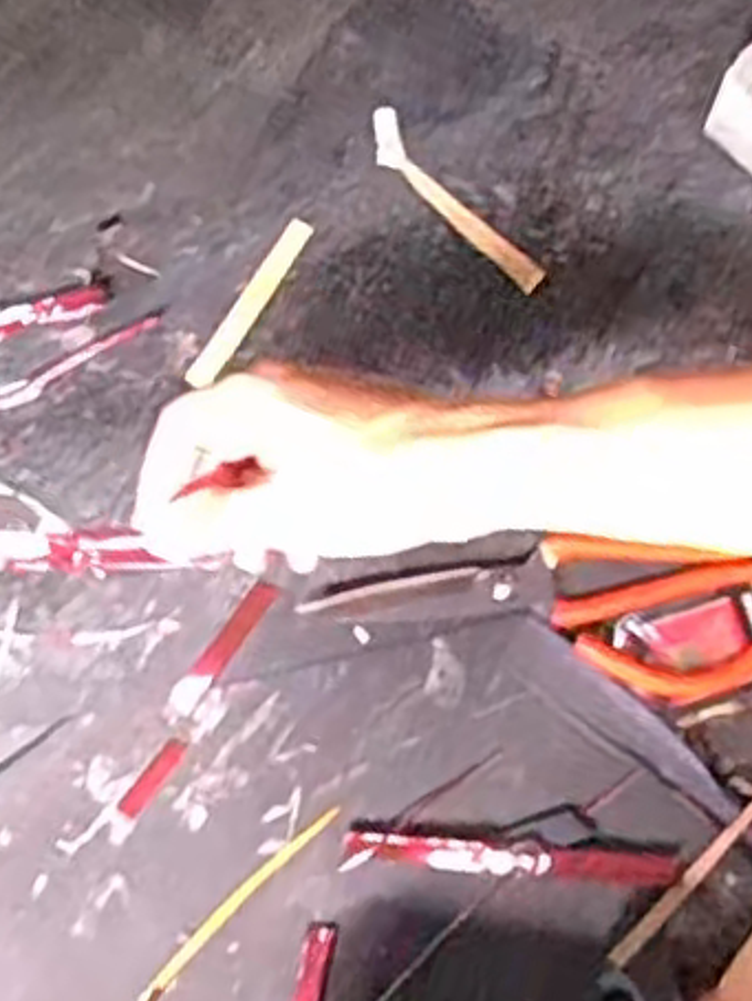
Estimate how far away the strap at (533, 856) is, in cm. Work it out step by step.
Edge pixels: (343, 845), (680, 871)
Real span ≈ 15.0 cm
Span in pixels = √((680 − 343)² + (871 − 845)²) = 338 px
Focal length ≈ 1300 px
Depth = focal length × real span / span in pixels = 1300 × 15.0 / 338 = 57.7 cm
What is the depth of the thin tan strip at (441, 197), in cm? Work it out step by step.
Edge pixels: (371, 119), (534, 293)
Real span ≈ 12.2 cm
Span in pixels = √((534 − 371)² + (293 − 119)²) = 238 px
Depth = focal length × real span / span in pixels = 1300 × 12.2 / 238 = 66.6 cm
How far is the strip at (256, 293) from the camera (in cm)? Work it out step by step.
Edge pixels: (306, 222), (193, 388)
Real span ≈ 10.1 cm
Span in pixels = √((306 − 193)² + (388 − 222)²) = 201 px
Depth = focal length × real span / span in pixels = 1300 × 10.1 / 201 = 65.3 cm
